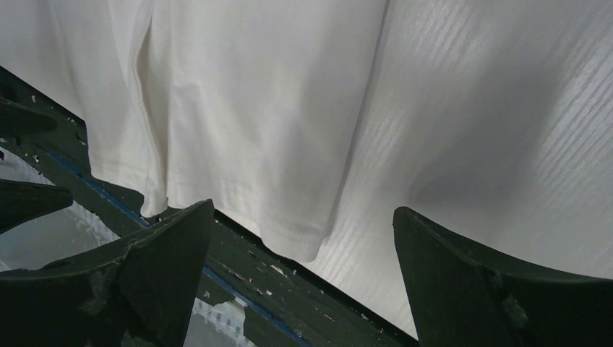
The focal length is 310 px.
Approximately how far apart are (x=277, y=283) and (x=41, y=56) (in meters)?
0.27

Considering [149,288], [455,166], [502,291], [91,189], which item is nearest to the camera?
[502,291]

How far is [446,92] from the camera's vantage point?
0.412 feet

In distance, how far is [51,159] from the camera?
0.32 m

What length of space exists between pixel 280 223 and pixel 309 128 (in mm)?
69

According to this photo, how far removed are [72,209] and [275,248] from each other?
27.6cm

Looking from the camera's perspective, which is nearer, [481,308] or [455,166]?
[481,308]

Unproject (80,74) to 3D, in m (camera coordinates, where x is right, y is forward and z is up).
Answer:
(-0.172, 0.233, 0.076)

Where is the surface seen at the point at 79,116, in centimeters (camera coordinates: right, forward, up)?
(-19.7, 26.6, 5.0)

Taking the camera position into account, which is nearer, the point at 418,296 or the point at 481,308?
the point at 481,308

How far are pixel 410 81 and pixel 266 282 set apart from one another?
17.3 centimetres

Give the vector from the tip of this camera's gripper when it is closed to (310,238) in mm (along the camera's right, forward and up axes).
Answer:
(4, 44, -23)

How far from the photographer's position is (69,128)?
281mm

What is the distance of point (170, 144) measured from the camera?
0.22m

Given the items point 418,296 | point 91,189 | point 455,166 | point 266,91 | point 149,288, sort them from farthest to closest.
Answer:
1. point 91,189
2. point 266,91
3. point 455,166
4. point 418,296
5. point 149,288

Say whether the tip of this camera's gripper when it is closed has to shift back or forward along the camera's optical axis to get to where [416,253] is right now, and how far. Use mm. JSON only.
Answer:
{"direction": "back", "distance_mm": 33}

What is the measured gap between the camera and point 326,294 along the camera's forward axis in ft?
0.68

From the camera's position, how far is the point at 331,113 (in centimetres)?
15.3

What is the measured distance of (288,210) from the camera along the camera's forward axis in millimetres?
192

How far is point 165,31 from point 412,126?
0.494 feet

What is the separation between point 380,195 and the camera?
15.9 centimetres

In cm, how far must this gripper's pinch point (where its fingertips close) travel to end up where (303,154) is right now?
3.5

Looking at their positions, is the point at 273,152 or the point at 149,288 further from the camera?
the point at 273,152

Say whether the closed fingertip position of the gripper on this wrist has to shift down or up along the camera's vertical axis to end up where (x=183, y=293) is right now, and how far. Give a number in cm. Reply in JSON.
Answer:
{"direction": "down", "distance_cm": 2.6}

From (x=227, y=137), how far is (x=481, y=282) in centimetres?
15.8

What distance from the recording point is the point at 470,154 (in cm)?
13.1

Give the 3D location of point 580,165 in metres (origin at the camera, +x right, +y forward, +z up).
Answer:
(0.100, 0.114, 0.003)
